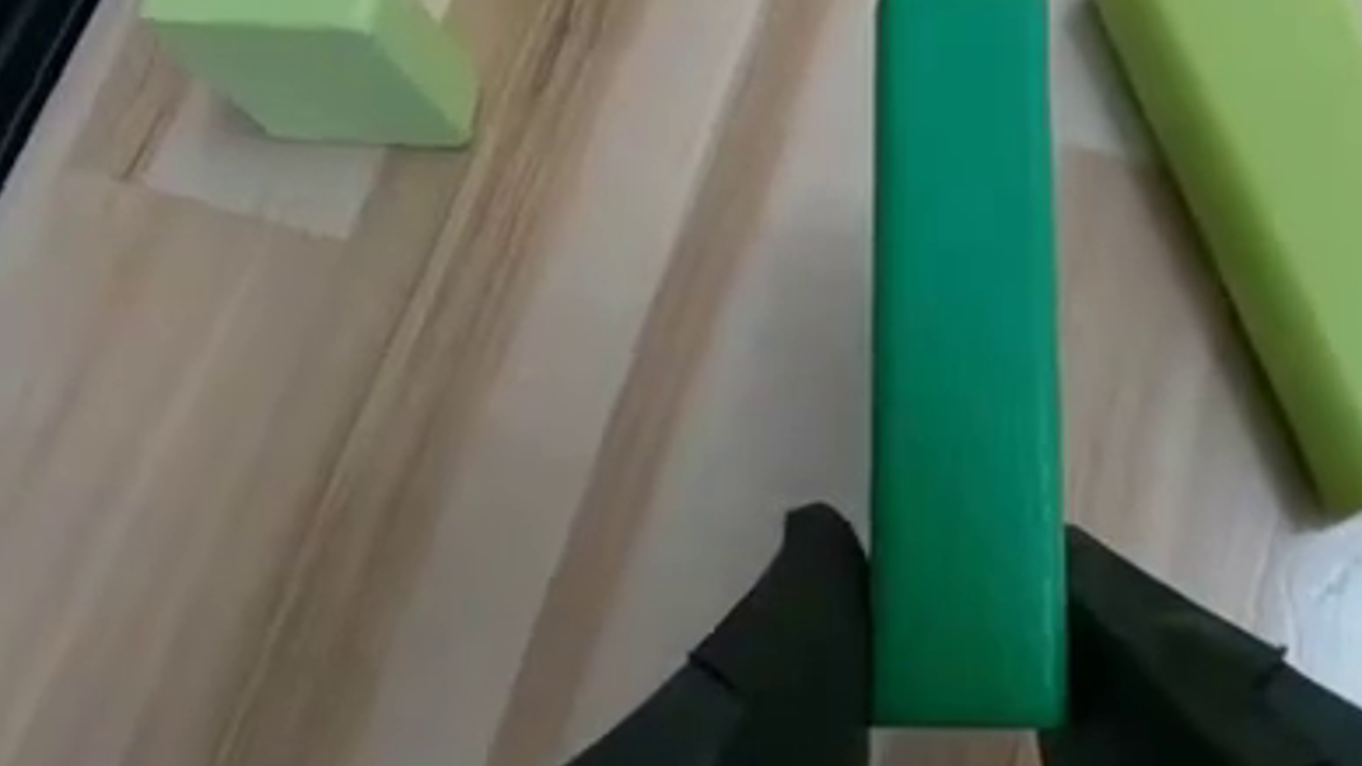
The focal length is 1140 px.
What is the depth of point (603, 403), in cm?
14.1
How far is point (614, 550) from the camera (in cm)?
13.5
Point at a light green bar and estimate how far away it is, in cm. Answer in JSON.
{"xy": [1325, 176], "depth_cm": 12.4}
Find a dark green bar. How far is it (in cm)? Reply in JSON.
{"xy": [971, 320], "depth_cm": 8.7}
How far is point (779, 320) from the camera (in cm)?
14.1
